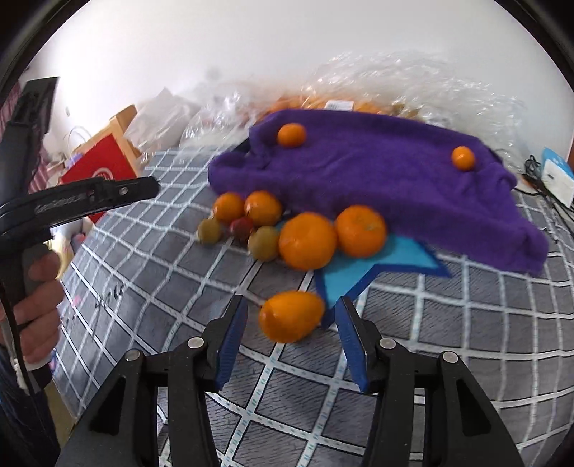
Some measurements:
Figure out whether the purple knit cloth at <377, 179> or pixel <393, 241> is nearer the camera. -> Pixel <393, 241>.
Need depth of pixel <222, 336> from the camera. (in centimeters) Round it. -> Around 8 centimeters.
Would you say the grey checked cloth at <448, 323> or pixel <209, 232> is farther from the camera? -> Pixel <209, 232>.
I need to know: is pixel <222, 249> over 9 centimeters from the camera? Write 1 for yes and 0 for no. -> 1
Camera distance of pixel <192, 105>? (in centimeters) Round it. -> Around 56 centimeters.
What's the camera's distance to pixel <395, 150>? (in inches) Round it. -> Around 10 inches.
